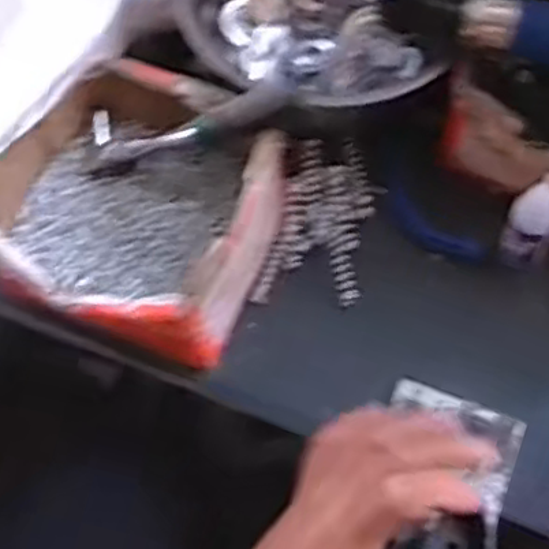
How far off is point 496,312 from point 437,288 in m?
0.041

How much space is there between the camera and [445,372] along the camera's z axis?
0.553m

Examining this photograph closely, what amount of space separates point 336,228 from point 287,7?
16.4 cm

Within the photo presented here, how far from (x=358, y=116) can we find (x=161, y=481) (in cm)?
61.9

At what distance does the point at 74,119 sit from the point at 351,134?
183 mm

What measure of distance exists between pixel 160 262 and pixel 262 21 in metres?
0.185

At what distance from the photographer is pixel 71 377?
105.9 cm

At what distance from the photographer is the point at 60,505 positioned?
103.7cm

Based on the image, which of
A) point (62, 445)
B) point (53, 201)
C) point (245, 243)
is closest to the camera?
point (245, 243)

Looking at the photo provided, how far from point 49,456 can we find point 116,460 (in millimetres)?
79

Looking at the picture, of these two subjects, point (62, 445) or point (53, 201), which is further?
point (62, 445)

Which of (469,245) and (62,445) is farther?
(62,445)

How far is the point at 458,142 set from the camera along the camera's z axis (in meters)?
0.542

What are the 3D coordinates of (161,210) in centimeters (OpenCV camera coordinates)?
(-7.1, -4.0, 55.6)

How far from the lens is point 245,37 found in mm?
594

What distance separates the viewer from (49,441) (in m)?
1.048

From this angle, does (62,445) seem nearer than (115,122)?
No

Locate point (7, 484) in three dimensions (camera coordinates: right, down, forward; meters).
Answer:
(-0.315, 0.247, 1.027)

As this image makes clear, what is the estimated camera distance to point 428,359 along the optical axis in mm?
559

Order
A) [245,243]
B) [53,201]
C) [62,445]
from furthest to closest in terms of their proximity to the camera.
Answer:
1. [62,445]
2. [53,201]
3. [245,243]

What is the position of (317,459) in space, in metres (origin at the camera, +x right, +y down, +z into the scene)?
(0.022, 0.094, 0.440)

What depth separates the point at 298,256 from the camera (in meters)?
0.550

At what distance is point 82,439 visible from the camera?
3.462ft
